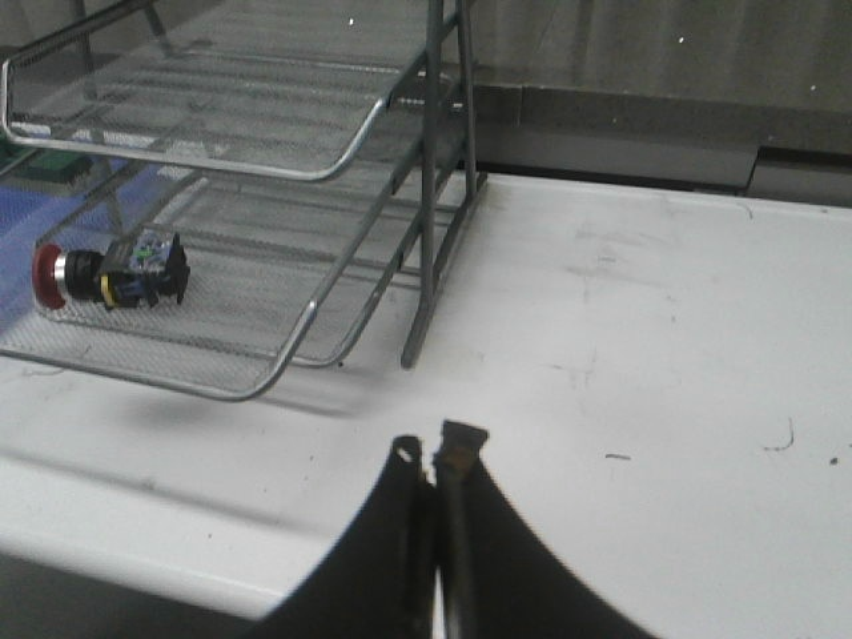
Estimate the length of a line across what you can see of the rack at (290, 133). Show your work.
Real size: about 34.1 cm
Edges: (72, 200), (475, 200)
Apparent size = 475 - 72 = 403 px
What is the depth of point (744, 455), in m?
0.41
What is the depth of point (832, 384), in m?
0.45
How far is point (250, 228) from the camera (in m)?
0.59
